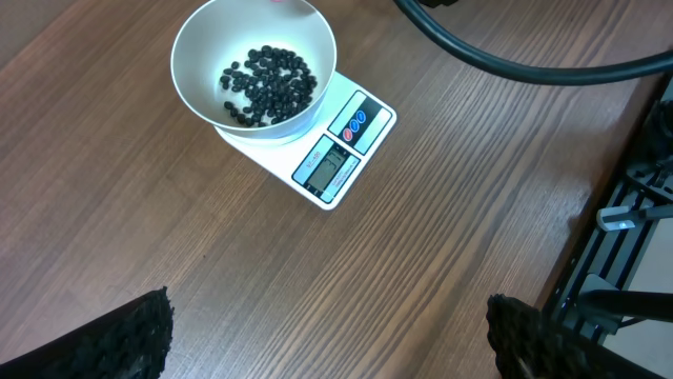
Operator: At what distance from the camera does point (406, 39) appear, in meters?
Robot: about 0.469 m
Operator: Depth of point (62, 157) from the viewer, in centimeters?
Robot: about 42.0 cm
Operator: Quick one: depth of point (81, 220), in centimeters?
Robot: about 40.2 cm
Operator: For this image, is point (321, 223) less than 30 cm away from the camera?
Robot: no
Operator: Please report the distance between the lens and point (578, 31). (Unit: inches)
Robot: about 18.8 in
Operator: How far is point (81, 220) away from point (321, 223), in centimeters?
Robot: about 28.5 cm
